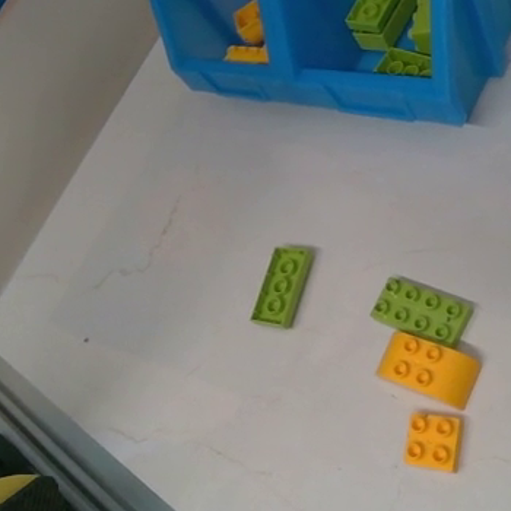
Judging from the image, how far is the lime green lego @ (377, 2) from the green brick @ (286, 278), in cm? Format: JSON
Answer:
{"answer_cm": 24}
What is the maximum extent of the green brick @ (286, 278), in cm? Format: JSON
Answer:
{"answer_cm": 6}
